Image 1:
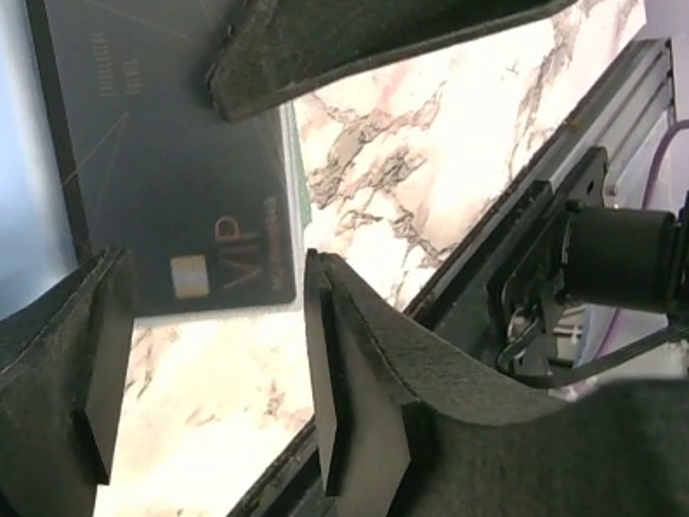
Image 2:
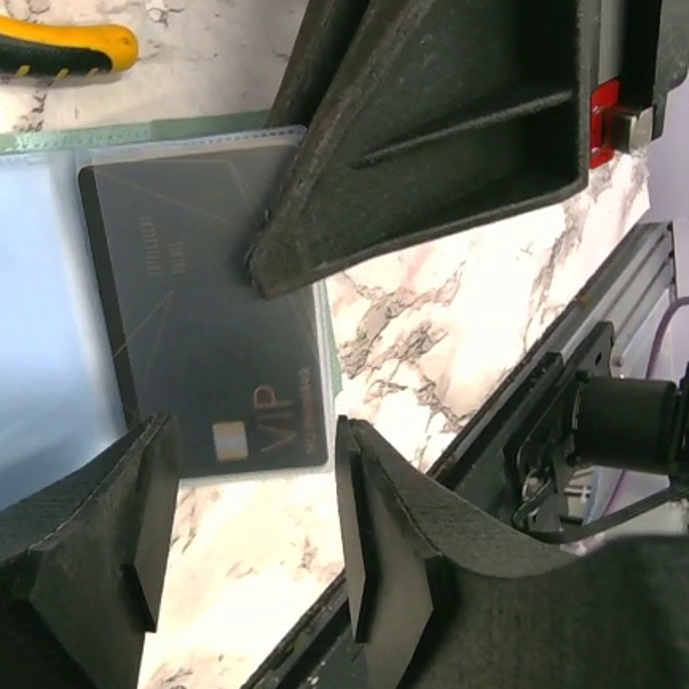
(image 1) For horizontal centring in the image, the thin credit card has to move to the right.
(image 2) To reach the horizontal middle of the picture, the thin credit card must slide right.
